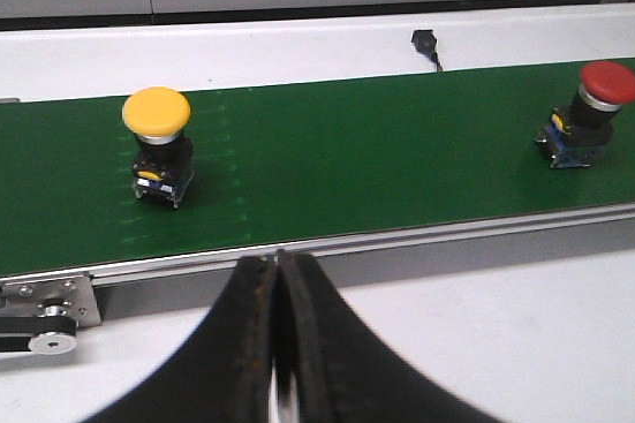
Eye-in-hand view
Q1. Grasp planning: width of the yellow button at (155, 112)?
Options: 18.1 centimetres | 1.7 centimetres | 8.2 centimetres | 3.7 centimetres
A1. 3.7 centimetres

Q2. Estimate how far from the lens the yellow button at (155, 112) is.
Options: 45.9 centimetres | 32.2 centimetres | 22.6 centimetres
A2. 32.2 centimetres

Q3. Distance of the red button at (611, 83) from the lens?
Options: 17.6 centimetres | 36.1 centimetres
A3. 36.1 centimetres

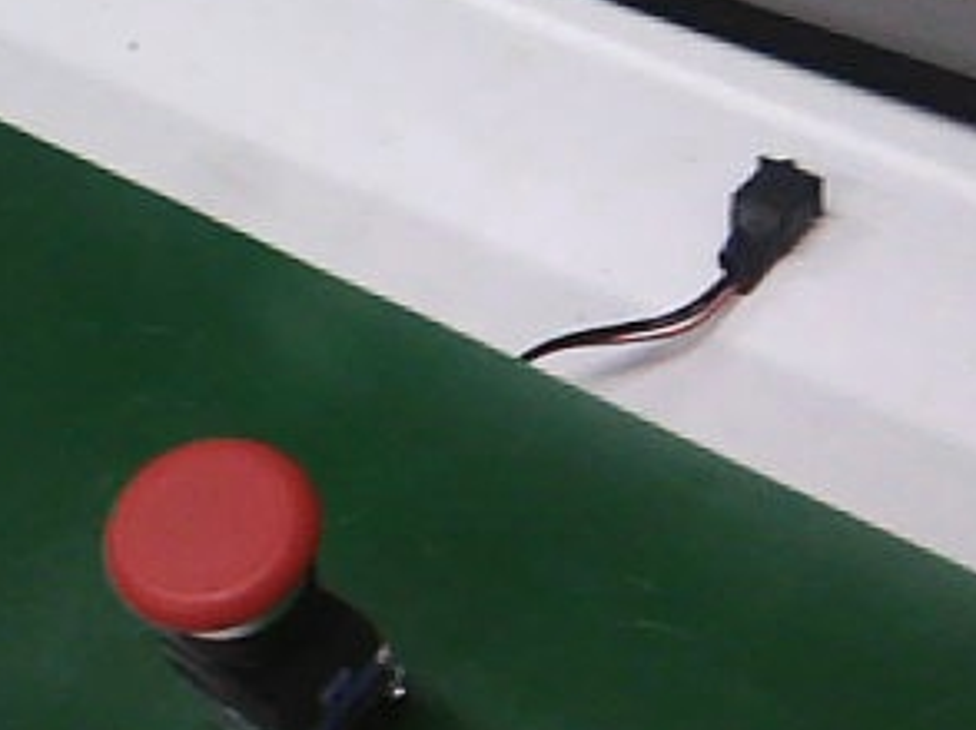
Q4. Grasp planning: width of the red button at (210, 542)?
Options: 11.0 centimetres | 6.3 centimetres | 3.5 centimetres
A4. 3.5 centimetres

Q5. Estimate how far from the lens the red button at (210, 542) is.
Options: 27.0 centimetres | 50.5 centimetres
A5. 27.0 centimetres

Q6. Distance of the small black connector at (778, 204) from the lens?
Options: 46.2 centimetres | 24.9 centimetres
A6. 46.2 centimetres

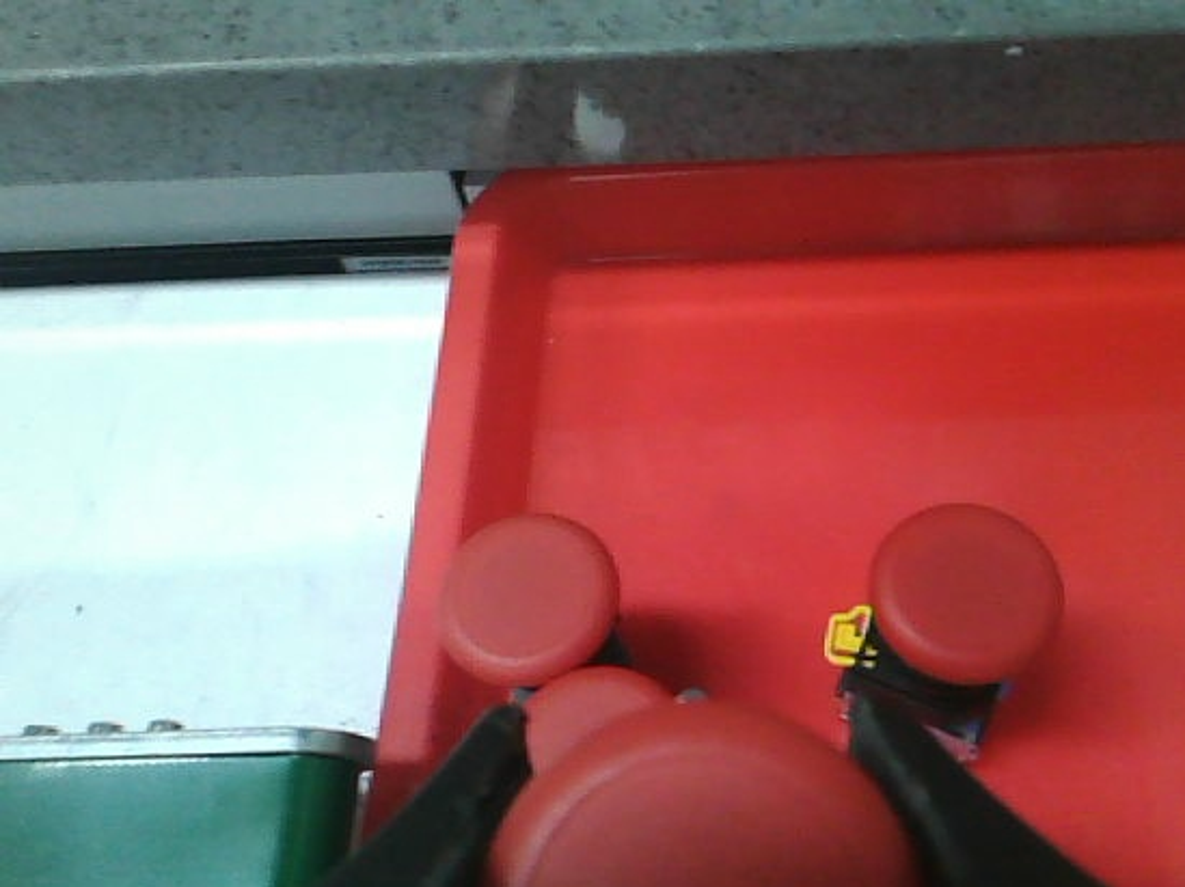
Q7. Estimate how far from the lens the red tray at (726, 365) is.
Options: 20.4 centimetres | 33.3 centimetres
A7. 33.3 centimetres

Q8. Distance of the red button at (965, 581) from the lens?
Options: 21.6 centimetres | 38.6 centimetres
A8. 21.6 centimetres

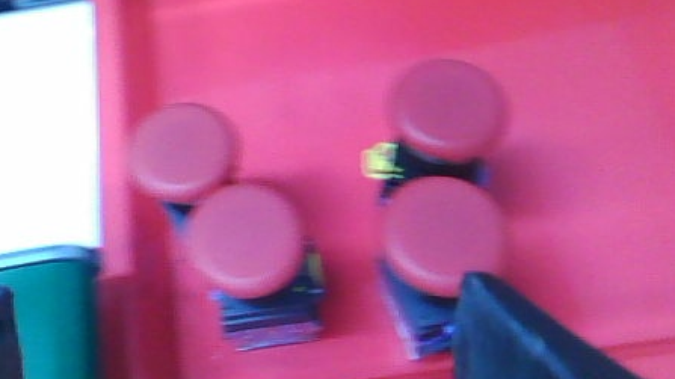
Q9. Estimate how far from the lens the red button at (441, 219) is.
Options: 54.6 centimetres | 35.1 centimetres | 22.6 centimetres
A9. 22.6 centimetres

